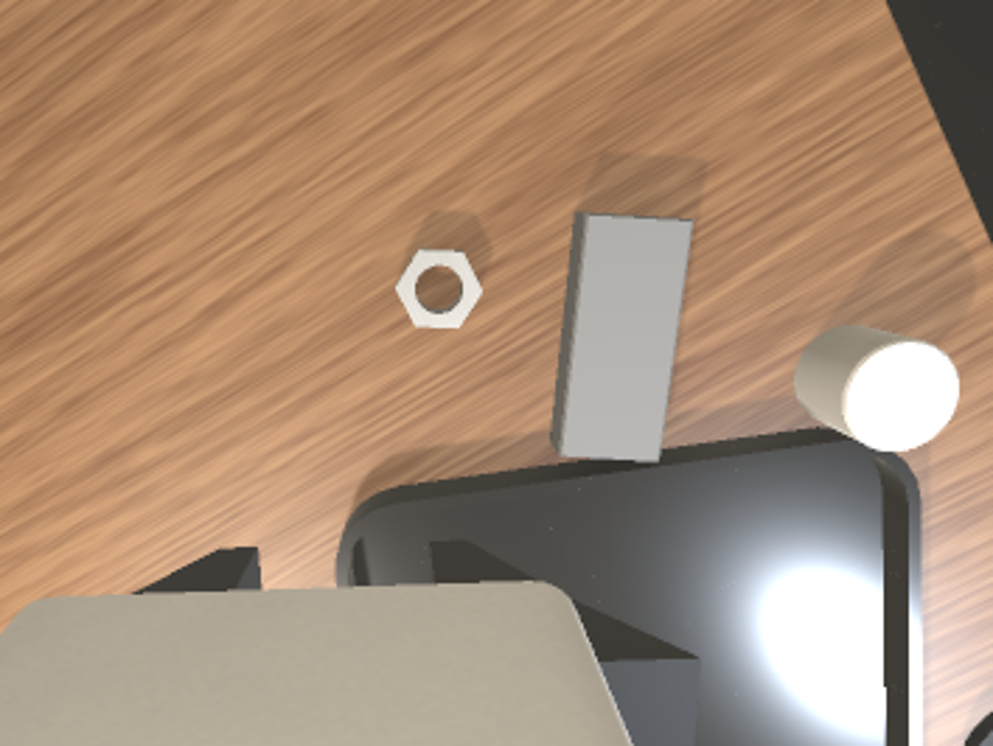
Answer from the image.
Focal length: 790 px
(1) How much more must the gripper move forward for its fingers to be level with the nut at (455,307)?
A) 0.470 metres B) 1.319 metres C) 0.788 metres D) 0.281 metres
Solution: D
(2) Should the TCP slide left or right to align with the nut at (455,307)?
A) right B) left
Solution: A
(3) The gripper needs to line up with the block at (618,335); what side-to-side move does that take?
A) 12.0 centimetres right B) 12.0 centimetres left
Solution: A
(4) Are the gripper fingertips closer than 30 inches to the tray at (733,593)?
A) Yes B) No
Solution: A
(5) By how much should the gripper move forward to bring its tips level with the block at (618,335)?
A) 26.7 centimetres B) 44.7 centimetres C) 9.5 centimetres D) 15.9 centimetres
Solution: A
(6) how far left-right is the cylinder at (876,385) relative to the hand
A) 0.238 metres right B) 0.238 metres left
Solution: A
